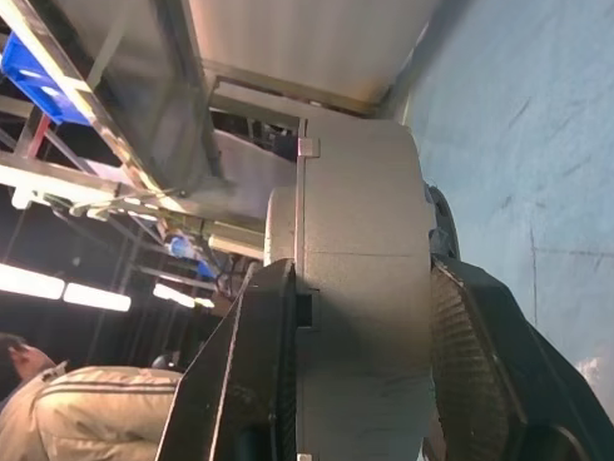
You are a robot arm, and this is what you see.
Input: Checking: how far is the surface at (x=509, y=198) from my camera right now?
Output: 35.7 cm
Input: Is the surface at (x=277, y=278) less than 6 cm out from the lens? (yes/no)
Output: No
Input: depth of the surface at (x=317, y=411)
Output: 9.8 cm
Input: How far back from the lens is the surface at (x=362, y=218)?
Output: 9.8 cm
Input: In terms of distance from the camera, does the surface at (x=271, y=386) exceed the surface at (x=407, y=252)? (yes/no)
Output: No
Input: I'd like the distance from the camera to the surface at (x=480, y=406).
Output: 6.9 cm
